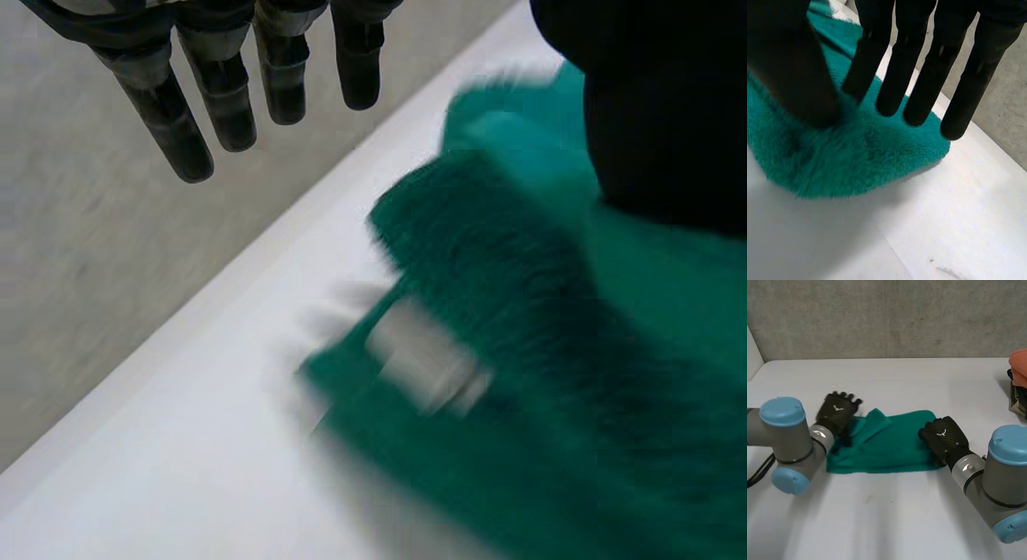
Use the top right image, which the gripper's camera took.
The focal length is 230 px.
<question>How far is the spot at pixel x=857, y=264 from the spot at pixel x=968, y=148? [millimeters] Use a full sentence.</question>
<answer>Going straight from the spot at pixel x=857, y=264 to the spot at pixel x=968, y=148 covers 307 millimeters.</answer>
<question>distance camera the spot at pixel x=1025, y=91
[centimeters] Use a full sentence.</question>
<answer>The depth of the spot at pixel x=1025, y=91 is 56.2 centimeters.</answer>
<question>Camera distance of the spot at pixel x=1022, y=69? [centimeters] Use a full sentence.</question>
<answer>The spot at pixel x=1022, y=69 is at a depth of 56.2 centimeters.</answer>
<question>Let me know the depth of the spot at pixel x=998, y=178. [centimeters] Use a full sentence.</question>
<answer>Along the camera's viewing axis, the spot at pixel x=998, y=178 is 36.4 centimeters out.</answer>
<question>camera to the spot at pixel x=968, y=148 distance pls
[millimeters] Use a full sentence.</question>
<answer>The spot at pixel x=968, y=148 is at a depth of 385 millimeters.</answer>
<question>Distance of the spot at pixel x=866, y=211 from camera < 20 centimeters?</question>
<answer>yes</answer>
